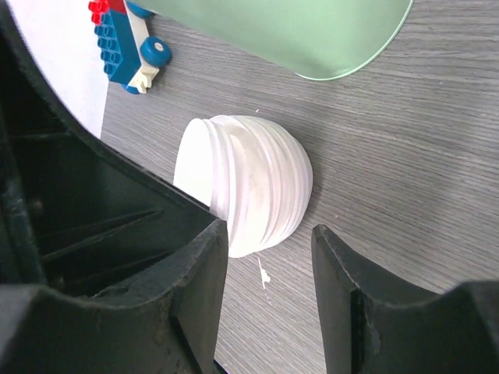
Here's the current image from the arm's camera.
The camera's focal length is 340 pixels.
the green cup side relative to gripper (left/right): right
